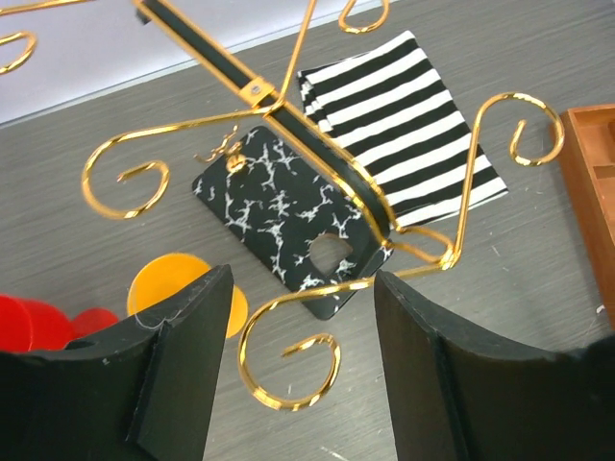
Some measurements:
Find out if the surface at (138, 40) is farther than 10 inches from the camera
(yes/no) Yes.
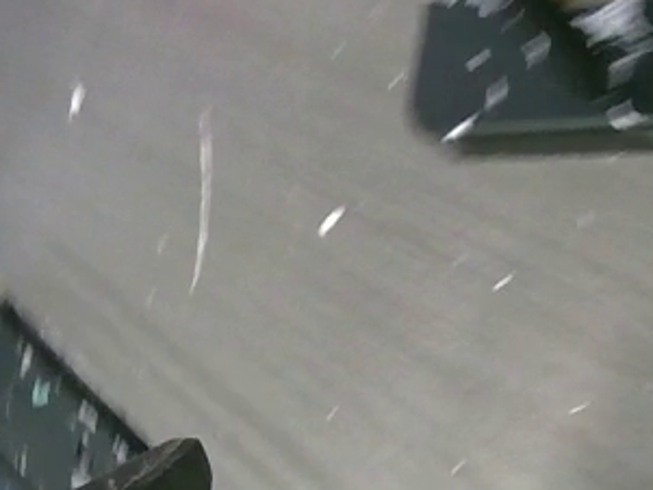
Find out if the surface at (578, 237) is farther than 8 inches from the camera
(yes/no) Yes.
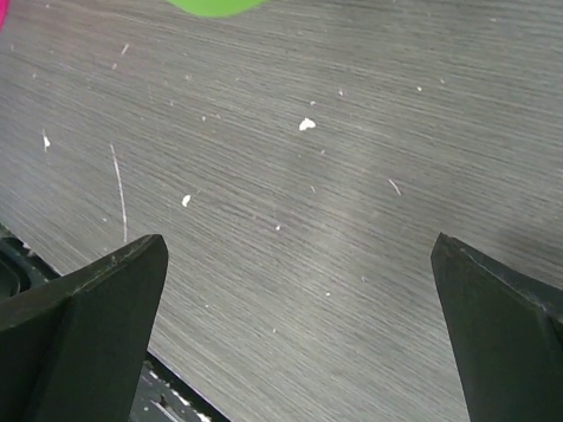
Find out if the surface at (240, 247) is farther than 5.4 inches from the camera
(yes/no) Yes.
